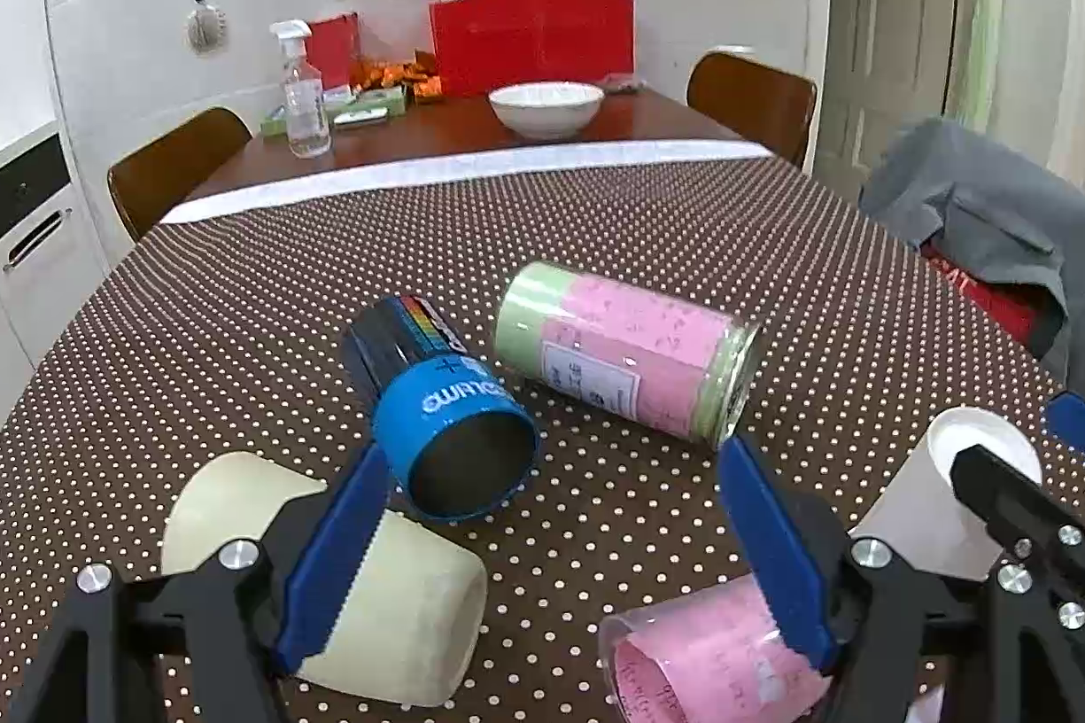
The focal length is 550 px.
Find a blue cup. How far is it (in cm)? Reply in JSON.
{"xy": [450, 410], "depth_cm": 21.7}
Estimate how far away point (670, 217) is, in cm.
51.0
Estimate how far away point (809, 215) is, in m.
0.518
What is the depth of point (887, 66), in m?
1.817
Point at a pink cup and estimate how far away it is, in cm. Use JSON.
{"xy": [707, 676], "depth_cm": 12.3}
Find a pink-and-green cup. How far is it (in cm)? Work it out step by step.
Location: (627, 353)
Opposite edges: (604, 410), (643, 289)
Size in the image = √((643 − 604)² + (410 − 289)²) = 127 px
Actual size ≈ 6.5 cm
Depth = focal length × actual size ÷ size in the image = 550 × 6.5 ÷ 127 = 28.1 cm
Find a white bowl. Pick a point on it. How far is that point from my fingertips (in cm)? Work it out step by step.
Where the fingertips would meet: pixel (549, 445), depth ≈ 13.1 cm
White bowl: pixel (545, 109), depth ≈ 71.9 cm
Forward = object depth − fingertip depth = 71.9 − 13.1 = 58.8 cm
Right of the fingertips ≈ -0.7 cm
Down from the fingertips ≈ -30.2 cm
Distance = √(forward² + right² + down²) = √(58.8² + (-0.7)² + (-30.2)²) = 66.1 cm
